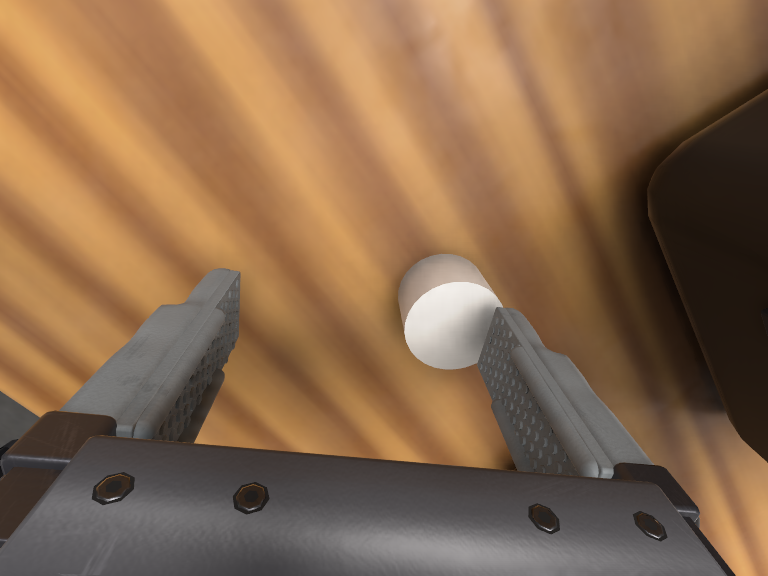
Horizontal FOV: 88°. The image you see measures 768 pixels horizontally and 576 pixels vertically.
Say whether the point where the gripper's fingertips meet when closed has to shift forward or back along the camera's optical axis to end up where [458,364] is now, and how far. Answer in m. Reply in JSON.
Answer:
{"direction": "forward", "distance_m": 0.026}

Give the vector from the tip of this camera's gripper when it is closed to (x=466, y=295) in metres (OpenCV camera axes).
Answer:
(0.040, -0.010, 0.011)

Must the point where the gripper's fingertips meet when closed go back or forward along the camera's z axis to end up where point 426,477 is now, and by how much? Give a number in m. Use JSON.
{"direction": "back", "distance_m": 0.090}

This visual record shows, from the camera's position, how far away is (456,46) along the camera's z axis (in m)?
0.154

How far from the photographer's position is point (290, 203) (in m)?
0.177

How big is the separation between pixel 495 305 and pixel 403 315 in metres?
0.039

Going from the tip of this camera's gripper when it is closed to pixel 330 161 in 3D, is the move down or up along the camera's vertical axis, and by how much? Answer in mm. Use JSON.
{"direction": "up", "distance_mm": 67}

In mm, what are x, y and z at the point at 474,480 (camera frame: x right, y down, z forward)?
(15, 31, 64)

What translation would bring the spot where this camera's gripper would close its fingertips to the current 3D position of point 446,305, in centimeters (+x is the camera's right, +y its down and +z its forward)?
(3.2, -0.6, 1.1)

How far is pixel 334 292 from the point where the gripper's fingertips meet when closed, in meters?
0.049

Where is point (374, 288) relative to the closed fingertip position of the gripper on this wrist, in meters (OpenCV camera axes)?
(0.002, -0.012, 0.044)

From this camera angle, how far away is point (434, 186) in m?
0.177

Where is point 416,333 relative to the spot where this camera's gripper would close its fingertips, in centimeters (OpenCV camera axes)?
(2.0, 0.7, 1.7)

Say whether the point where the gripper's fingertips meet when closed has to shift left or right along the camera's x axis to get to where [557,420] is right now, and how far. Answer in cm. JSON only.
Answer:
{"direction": "right", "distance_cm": 5.0}

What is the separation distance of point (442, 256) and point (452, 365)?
0.166 ft

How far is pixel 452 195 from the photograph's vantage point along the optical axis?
179 millimetres

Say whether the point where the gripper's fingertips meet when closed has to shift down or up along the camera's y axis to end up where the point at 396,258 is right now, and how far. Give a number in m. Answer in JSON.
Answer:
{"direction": "up", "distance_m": 0.027}

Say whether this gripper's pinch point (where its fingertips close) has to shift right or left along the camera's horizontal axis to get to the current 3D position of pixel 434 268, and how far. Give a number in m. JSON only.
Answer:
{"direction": "right", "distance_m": 0.029}

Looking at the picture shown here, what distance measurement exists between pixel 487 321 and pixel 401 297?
0.136 ft

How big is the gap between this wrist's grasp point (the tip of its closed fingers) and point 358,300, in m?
0.048
